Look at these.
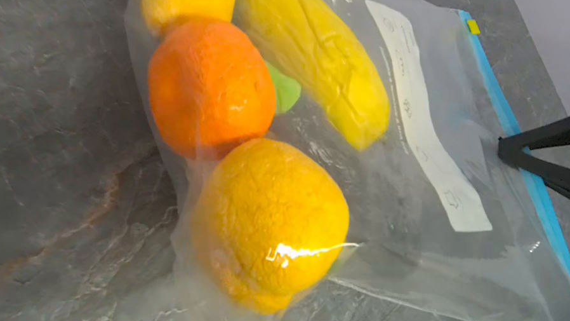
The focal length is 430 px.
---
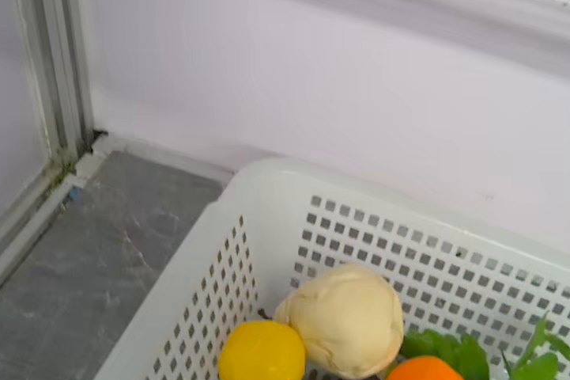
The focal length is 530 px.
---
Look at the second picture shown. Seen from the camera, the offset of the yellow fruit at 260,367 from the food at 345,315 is 53 mm left, 28 mm down and 10 mm back.
